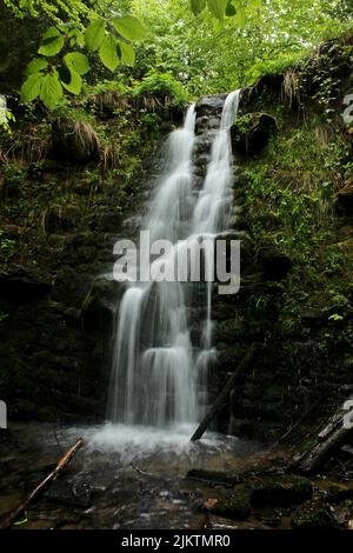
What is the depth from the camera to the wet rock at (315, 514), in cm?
256.6
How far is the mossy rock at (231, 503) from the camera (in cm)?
281.4
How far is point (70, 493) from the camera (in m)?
3.19
